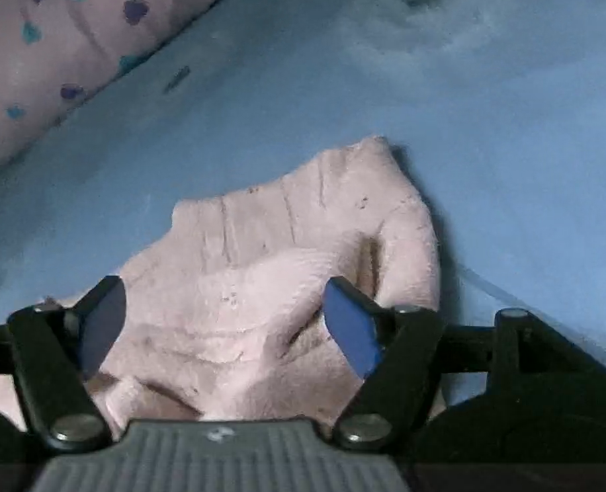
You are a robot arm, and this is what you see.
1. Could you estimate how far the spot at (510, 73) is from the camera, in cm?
28.5 cm.
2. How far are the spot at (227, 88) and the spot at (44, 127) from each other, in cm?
54.9 cm.
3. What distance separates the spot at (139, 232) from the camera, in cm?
43.7 cm.
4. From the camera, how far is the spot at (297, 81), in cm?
43.3 cm.
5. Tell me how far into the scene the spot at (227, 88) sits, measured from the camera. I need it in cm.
51.2 cm.
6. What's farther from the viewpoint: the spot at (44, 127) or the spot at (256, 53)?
The spot at (44, 127).
